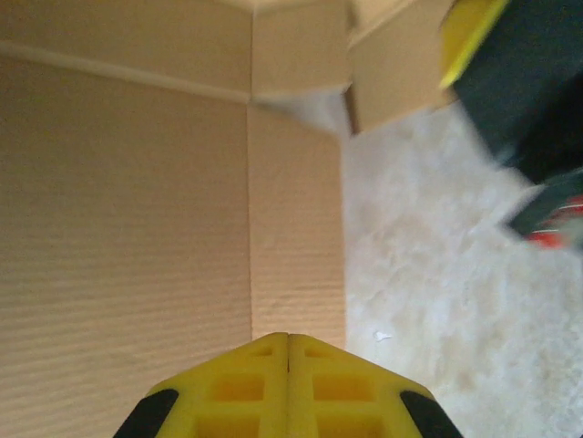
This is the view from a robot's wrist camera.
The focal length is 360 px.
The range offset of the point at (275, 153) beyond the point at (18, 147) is 0.070 m.
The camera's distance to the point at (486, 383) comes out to 0.323 m.
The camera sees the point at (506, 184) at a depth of 0.376 m.
